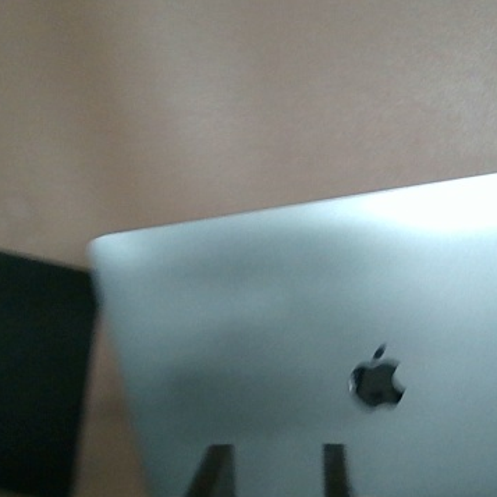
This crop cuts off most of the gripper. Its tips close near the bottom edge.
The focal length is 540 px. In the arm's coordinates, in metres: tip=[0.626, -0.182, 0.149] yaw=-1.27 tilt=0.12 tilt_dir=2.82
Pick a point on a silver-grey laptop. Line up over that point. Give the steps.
Silver-grey laptop: at (266, 325)
Where the gripper would land: (312, 332)
Offset right in the image ≈ -0.027 m
Offset up in the image ≈ 0.005 m
Image right, in the arm's axes = (cos(yaw), sin(yaw)) = (cos(-1.27), sin(-1.27)) = (0.296, -0.955)
Image up, in the arm's axes = (-sin(yaw), cos(yaw)) = (0.955, 0.296)
Move = offset right * image right + offset up * image up = -0.027 * (0.296, -0.955) + 0.005 * (0.955, 0.296) = (-0.003, 0.027) m
Target = tip + move = (0.626, -0.182) + (-0.003, 0.027) = (0.623, -0.155) m
Distance to move = sqrt((-0.003)^2 + 0.027^2) = 0.027 m
Lined up already (within 0.02 m)? 0.027 >= 0.02, so no
